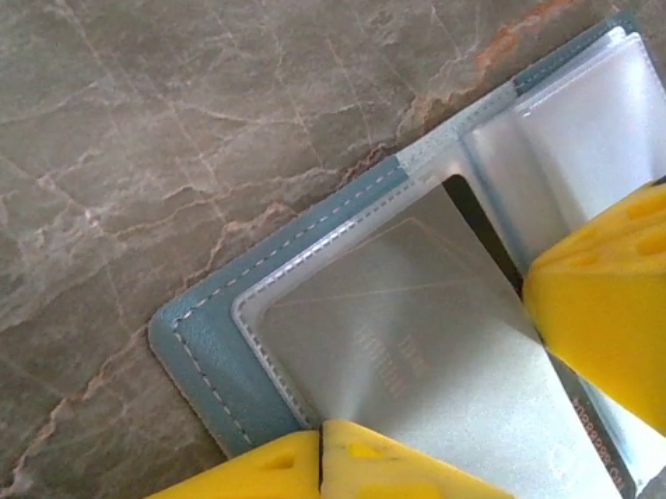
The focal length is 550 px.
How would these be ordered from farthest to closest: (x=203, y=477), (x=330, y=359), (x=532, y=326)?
1. (x=532, y=326)
2. (x=330, y=359)
3. (x=203, y=477)

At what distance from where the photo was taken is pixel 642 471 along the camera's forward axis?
5.35 inches

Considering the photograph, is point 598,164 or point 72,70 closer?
point 72,70

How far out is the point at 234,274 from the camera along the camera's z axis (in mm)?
94

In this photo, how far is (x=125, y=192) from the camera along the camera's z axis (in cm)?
8.8

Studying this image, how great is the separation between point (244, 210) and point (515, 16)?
0.094m

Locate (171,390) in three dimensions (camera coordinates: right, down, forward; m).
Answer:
(-0.026, 0.023, 0.087)

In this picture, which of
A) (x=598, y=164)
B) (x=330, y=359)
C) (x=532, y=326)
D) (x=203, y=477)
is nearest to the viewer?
(x=203, y=477)

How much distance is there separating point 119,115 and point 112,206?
0.015 meters

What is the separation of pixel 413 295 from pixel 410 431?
26 millimetres

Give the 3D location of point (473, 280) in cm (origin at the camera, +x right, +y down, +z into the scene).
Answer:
(3.0, 0.7, 11.7)

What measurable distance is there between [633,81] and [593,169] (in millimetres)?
37

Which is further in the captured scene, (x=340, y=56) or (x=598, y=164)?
(x=598, y=164)

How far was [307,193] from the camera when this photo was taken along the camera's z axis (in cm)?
10.5

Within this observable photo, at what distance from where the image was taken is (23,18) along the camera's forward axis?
8.3 centimetres

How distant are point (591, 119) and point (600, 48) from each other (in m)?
0.027

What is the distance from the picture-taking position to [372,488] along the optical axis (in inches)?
2.73

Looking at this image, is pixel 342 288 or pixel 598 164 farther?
pixel 598 164

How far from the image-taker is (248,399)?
0.303ft

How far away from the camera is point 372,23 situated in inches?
4.66

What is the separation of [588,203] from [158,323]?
10.9cm

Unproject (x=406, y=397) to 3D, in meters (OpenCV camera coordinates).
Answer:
(0.014, 0.028, 0.106)

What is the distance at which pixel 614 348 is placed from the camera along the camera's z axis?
10.1 centimetres
